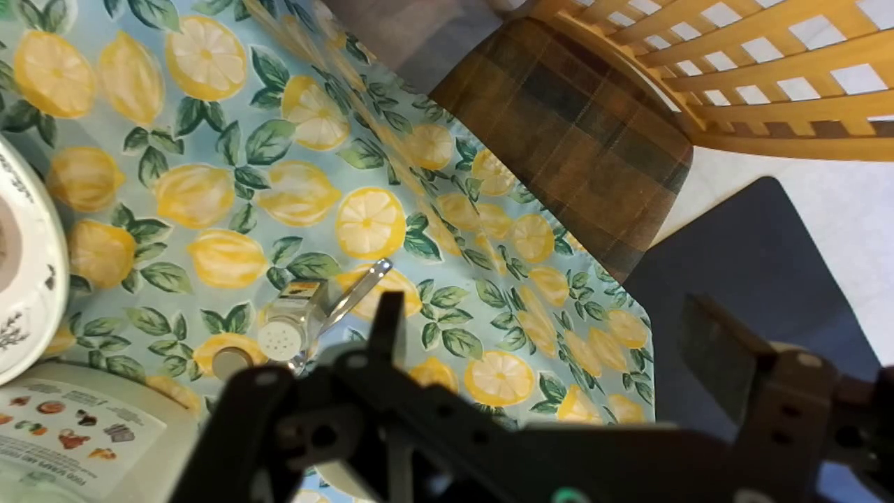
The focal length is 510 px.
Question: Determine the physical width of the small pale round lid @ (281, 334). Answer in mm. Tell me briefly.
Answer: Roughly 42 millimeters.

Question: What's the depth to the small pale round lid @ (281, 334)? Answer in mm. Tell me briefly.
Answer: 457 millimeters, roughly.

